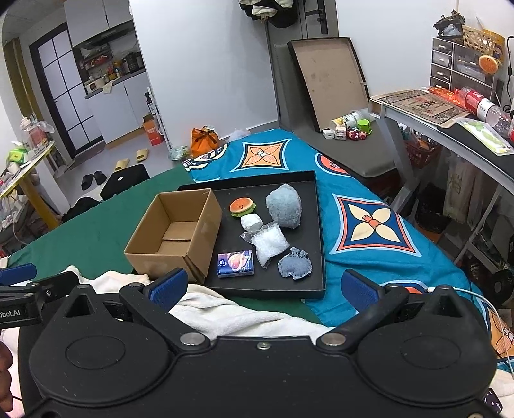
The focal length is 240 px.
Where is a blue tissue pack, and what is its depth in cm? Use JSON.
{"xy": [233, 264], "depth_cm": 46.1}
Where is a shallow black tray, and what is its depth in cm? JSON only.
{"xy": [266, 283], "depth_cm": 44.3}
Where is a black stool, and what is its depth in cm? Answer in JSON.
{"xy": [131, 176], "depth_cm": 133.9}
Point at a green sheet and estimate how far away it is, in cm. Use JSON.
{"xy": [92, 241], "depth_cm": 62.3}
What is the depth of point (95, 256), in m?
0.57
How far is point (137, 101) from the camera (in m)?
2.30
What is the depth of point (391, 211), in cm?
51.4
